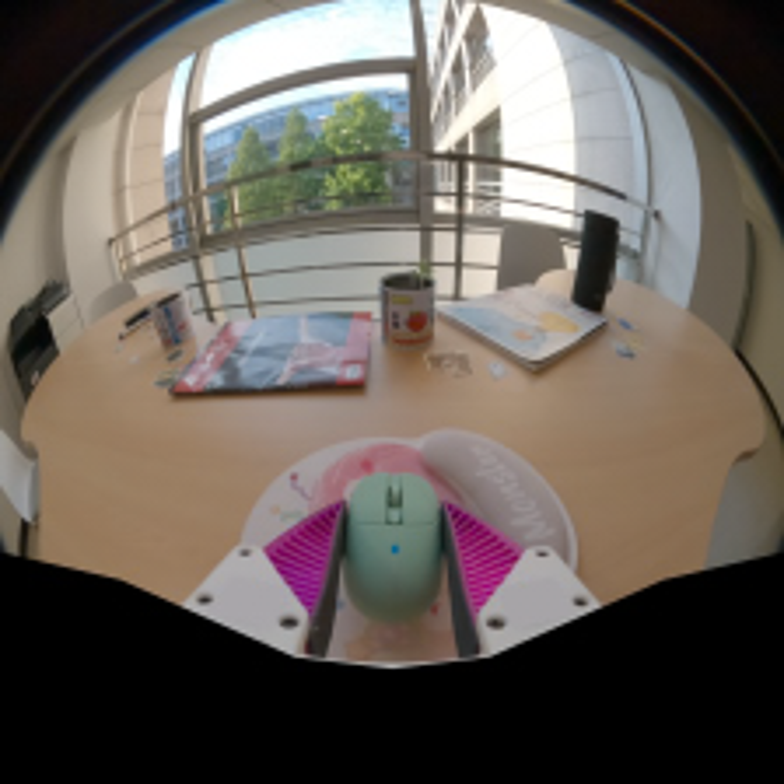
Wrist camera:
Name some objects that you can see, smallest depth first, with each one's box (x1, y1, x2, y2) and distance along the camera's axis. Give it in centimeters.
- tin can: [378, 273, 434, 346], 36.9 cm
- red and gray magazine: [168, 312, 371, 396], 40.6 cm
- white book: [438, 284, 606, 371], 43.6 cm
- tin can: [150, 294, 192, 350], 43.7 cm
- black cylindrical speaker: [570, 210, 620, 312], 43.8 cm
- gray chair: [497, 224, 567, 290], 112.4 cm

